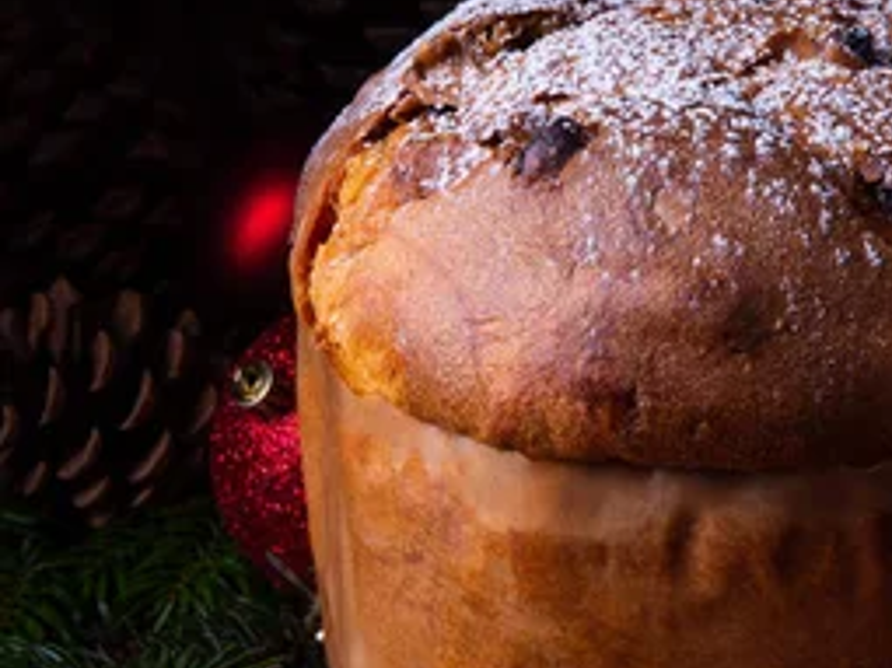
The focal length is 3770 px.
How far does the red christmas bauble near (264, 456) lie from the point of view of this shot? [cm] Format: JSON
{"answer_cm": 78.6}
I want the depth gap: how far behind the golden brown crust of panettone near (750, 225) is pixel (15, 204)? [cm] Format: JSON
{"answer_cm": 19.4}
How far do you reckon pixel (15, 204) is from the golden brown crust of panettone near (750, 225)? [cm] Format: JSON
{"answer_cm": 25.2}
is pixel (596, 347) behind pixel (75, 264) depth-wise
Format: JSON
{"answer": false}
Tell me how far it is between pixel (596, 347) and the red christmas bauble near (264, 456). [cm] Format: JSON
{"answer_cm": 16.8}
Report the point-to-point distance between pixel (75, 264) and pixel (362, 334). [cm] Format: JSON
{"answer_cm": 19.4}
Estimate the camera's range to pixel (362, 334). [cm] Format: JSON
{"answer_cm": 66.7}
